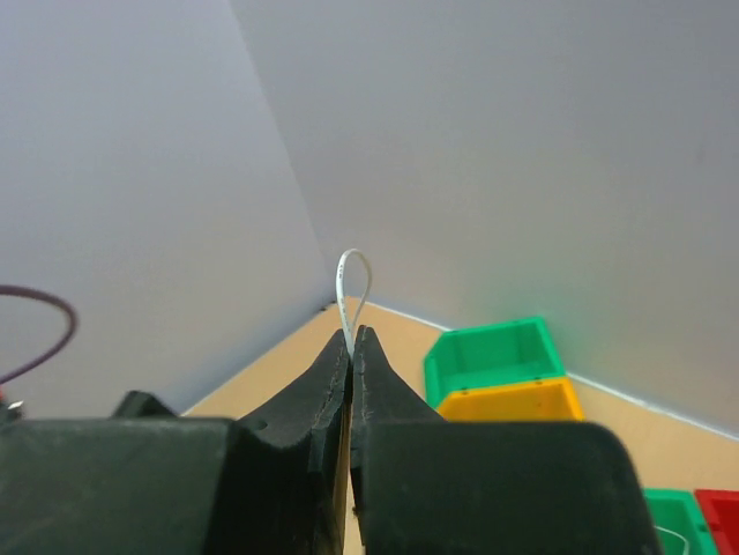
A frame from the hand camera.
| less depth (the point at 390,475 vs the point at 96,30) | the point at 390,475 |
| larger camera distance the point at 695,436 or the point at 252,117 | the point at 252,117 |
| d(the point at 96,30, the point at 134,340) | 457 mm |
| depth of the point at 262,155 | 832 mm |
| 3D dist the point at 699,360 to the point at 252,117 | 751 mm |
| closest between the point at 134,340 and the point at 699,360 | the point at 699,360 |
